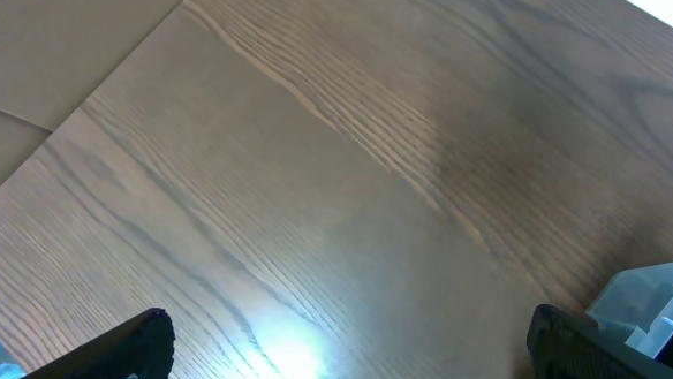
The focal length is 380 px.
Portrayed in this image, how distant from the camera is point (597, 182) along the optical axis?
412 mm

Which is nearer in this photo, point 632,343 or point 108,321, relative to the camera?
point 632,343

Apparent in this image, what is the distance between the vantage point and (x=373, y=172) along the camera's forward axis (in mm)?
438

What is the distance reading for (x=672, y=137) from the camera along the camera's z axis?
0.414 m

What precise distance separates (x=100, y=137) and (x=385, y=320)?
0.415 m

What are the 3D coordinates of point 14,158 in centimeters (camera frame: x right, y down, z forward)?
(-41.3, -4.0, 48.1)

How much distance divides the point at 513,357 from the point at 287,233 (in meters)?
0.275

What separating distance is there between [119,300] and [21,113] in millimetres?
287

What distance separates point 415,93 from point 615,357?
418 mm

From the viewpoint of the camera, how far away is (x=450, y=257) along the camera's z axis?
40.9 cm

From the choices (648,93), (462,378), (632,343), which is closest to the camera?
(632,343)

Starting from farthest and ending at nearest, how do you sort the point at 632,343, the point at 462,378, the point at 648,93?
the point at 648,93 → the point at 462,378 → the point at 632,343

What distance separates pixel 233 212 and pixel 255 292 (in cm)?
9.5

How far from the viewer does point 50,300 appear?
1.425 ft

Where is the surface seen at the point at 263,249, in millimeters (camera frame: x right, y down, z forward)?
(-83, 68, 427)

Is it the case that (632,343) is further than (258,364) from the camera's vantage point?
No

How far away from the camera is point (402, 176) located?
1.423 feet

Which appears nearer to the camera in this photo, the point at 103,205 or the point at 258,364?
the point at 258,364

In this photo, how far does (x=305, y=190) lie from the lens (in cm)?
43.9

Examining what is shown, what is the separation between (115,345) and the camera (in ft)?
0.242

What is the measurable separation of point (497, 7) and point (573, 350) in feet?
1.630

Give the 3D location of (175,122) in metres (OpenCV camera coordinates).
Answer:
(-0.202, -0.084, 0.473)

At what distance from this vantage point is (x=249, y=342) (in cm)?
40.4
